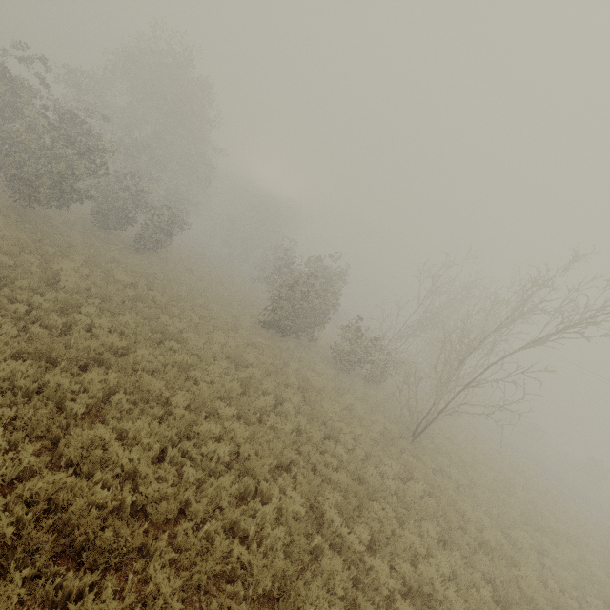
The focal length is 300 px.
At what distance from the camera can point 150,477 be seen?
5367 millimetres

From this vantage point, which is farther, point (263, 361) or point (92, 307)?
point (263, 361)

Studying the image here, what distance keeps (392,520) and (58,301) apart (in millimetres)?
11228

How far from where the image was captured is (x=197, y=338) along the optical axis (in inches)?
490

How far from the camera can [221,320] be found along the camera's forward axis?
15492mm

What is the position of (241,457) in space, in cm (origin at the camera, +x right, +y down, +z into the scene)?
(-152, 365, 732)

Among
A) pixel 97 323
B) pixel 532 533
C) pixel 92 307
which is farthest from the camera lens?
pixel 532 533

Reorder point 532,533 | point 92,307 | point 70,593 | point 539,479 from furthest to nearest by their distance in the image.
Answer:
point 539,479
point 532,533
point 92,307
point 70,593

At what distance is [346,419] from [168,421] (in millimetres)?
7771

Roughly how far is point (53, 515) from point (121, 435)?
1.90 m

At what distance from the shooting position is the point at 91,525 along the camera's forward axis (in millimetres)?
3973

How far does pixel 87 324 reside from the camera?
928 centimetres

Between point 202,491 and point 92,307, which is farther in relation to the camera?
point 92,307

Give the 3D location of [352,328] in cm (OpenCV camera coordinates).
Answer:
(321, 159, 2077)

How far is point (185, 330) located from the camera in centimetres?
1245

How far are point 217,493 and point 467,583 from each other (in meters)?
6.33

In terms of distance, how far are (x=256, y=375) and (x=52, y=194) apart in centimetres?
1425

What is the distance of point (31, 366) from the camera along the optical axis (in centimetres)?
656

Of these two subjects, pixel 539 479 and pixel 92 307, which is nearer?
pixel 92 307

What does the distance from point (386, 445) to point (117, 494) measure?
10175 millimetres

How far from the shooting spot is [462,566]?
7.90 metres

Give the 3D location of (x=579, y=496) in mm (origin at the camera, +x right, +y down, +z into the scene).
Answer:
(20849, 14489, 23125)
